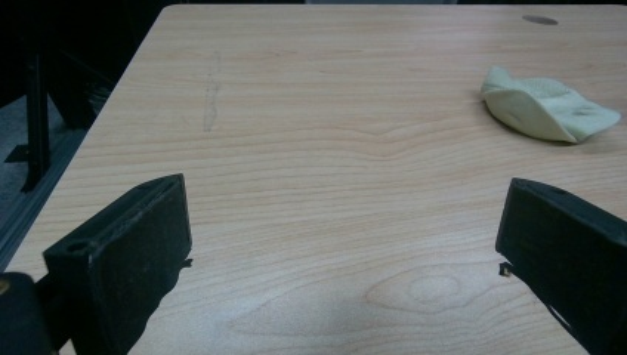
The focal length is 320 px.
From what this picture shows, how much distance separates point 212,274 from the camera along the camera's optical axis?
5.67 inches

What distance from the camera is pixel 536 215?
7.9cm

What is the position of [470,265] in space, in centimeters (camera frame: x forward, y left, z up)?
(15.2, -7.6, -4.2)

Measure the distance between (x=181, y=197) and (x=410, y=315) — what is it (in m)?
0.104

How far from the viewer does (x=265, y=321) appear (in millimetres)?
129

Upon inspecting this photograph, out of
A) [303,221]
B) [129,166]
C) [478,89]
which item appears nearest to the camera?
[303,221]

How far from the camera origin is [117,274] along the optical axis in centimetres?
6.1

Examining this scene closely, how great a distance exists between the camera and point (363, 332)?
0.418ft

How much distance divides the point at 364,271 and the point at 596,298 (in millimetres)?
92

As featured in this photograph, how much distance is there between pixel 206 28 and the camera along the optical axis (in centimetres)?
38.4

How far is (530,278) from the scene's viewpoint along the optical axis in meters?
0.080

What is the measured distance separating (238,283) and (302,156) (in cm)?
9.5

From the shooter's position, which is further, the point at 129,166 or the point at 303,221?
the point at 129,166

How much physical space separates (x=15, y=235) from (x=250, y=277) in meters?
0.953

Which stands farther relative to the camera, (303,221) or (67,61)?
(67,61)

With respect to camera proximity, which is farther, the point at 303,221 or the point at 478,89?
the point at 478,89

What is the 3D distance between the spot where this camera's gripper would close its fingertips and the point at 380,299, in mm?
56

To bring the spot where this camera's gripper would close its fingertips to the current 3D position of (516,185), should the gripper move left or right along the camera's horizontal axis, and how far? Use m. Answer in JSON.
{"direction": "right", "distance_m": 0.044}

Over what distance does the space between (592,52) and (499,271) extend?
1.295 ft

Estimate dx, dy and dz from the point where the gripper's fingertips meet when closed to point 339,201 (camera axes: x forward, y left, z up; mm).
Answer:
(68, -5, -7)

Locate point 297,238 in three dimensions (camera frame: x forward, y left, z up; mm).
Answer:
(160, 7, -31)

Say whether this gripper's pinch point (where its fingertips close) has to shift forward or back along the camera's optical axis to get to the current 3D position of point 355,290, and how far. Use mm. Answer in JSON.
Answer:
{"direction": "forward", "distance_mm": 28}

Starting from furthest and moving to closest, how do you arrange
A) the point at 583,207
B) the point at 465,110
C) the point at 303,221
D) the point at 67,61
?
the point at 67,61 > the point at 465,110 > the point at 303,221 > the point at 583,207

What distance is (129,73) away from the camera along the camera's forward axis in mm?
289

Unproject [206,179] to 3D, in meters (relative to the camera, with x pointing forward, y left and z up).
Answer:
(0.189, 0.063, -0.002)

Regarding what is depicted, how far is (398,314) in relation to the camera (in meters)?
0.133

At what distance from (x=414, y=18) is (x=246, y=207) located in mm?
421
